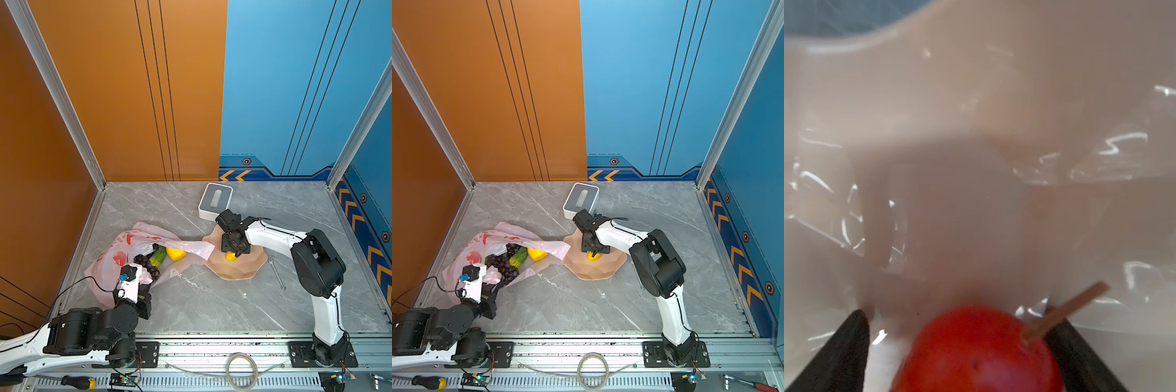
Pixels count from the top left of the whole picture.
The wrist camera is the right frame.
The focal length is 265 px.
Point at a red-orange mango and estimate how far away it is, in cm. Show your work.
Pixel: (979, 365)
Opposite edges: (903, 361), (1055, 361)
Size in the image = 1055 − 903 = 152 px
Real size ≈ 4.6 cm
Depth = focal length × real size / size in the image = 265 × 4.6 / 152 = 8.0 cm
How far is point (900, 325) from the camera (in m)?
0.095
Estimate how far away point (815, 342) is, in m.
0.094
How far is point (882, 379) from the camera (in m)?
0.096
